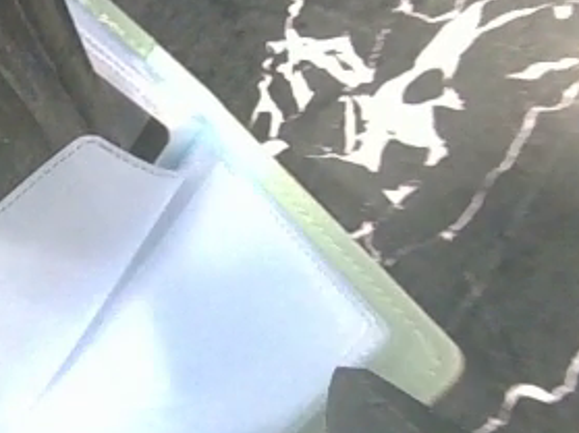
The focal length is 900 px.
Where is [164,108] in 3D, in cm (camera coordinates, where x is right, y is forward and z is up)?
(-2.8, 19.6, 2.3)

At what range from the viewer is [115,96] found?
0.617ft

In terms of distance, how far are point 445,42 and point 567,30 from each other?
0.02 m

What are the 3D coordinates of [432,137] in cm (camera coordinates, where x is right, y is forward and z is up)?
(2.9, 19.5, 1.6)

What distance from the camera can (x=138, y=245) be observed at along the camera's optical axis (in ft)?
0.62

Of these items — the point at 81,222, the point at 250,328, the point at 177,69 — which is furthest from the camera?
the point at 177,69

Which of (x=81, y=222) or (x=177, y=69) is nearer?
(x=81, y=222)

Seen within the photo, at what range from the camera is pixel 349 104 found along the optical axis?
0.654 ft

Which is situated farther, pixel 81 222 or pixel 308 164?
pixel 308 164

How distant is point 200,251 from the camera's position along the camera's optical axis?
0.19 m

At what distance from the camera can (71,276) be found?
17.6 cm

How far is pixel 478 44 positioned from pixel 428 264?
46mm

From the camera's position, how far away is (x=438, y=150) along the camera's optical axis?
19.5 cm

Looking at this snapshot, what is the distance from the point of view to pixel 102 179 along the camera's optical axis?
0.519 feet

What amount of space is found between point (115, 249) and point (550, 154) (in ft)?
0.29

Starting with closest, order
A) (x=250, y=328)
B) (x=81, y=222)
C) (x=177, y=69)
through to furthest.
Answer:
(x=81, y=222) → (x=250, y=328) → (x=177, y=69)

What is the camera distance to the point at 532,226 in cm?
19.0

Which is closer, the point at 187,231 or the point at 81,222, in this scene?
the point at 81,222

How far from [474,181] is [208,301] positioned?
60mm

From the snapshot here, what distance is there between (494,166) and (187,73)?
0.07m

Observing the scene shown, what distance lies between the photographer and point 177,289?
0.632 feet

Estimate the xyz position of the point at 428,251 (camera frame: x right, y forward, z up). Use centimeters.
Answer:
(2.8, 19.6, -0.8)
